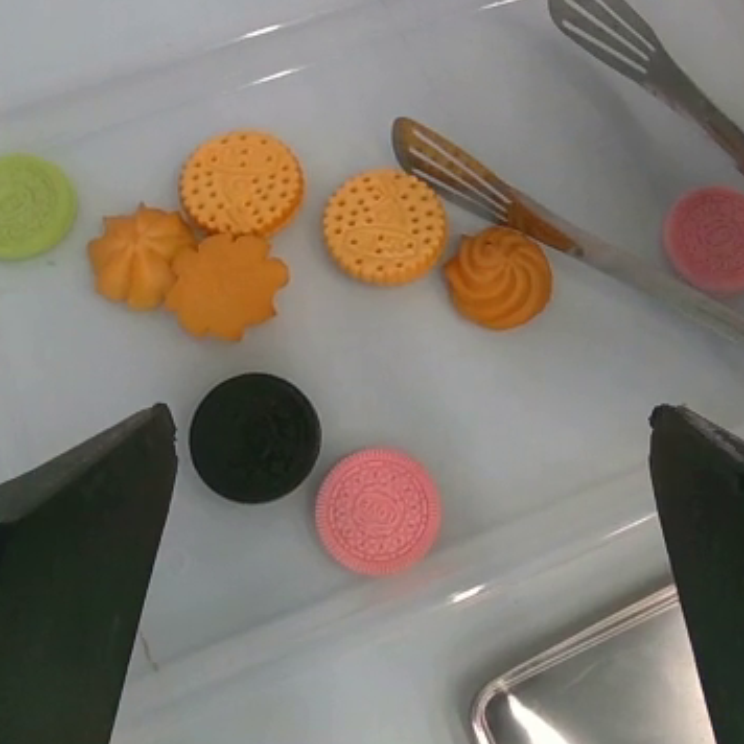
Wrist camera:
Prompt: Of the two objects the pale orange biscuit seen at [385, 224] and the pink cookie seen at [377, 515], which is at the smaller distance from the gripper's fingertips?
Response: pink cookie

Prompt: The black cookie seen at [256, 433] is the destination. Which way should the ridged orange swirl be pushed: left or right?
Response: left

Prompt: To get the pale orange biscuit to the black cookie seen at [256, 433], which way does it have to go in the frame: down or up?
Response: down

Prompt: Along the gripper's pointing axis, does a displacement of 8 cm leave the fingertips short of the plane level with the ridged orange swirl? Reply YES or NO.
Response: YES

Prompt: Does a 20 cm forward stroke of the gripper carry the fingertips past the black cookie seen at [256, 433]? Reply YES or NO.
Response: YES

